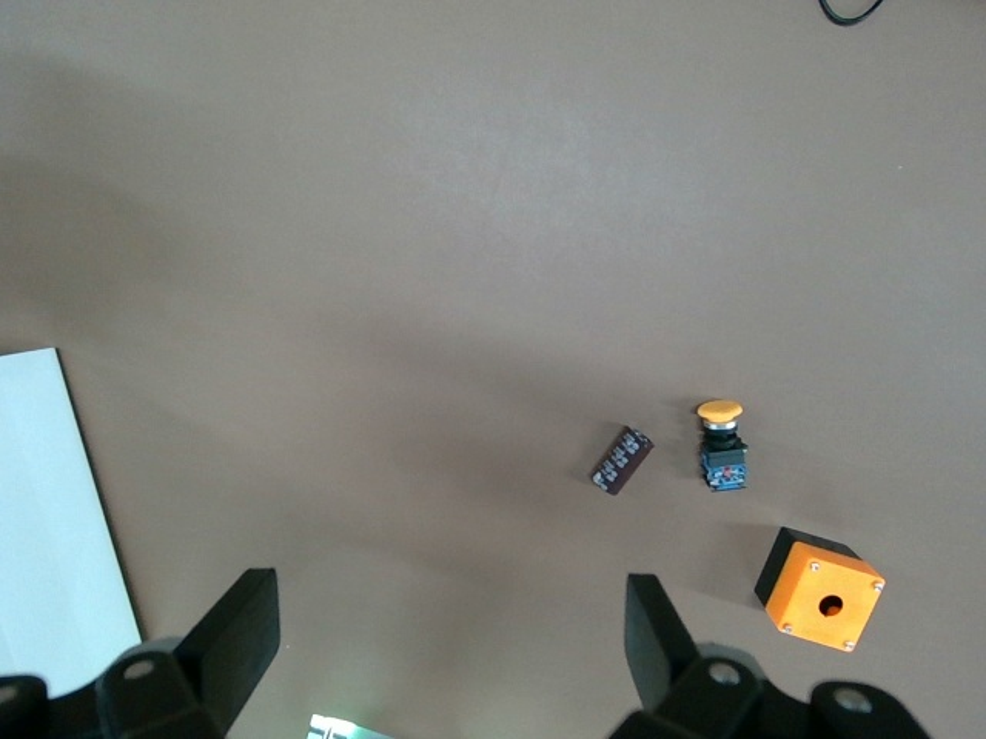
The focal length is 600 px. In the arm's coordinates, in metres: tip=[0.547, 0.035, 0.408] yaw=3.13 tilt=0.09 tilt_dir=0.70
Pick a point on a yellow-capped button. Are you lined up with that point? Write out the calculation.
Yellow-capped button: pixel (717, 411)
Going straight down, the gripper lands at: (509, 360)
Error right in the image ≈ 0.189 m
Error up in the image ≈ -0.042 m
Image right, in the arm's axes = (cos(yaw), sin(yaw)) = (cos(3.13), sin(3.13)) = (-1.000, 0.012)
Image up, in the arm's axes = (-sin(yaw), cos(yaw)) = (-0.012, -1.000)
Move = error right × image right + error up × image up = 0.189 × (-1.000, 0.012) + (-0.042) × (-0.012, -1.000) = (-0.188, 0.044) m
New position = tip + move = (0.547, 0.035) + (-0.188, 0.044) = (0.359, 0.079) m
Length of the move = √((-0.188)² + 0.044²) = 0.193 m
Lined up (within 0.02 m)? 0.193 ≥ 0.02, so no
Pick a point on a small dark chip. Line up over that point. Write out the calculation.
Small dark chip: pixel (632, 447)
Going straight down, the gripper lands at: (509, 360)
Error right in the image ≈ 0.115 m
Error up in the image ≈ -0.076 m
Image right, in the arm's axes = (cos(yaw), sin(yaw)) = (cos(3.13), sin(3.13)) = (-1.000, 0.012)
Image up, in the arm's axes = (-sin(yaw), cos(yaw)) = (-0.012, -1.000)
Move = error right × image right + error up × image up = 0.115 × (-1.000, 0.012) + (-0.076) × (-0.012, -1.000) = (-0.114, 0.077) m
New position = tip + move = (0.547, 0.035) + (-0.114, 0.077) = (0.433, 0.112) m
Length of the move = √((-0.114)² + 0.077²) = 0.138 m
Lined up to begin with (within 0.02 m)? 0.138 ≥ 0.02, so no
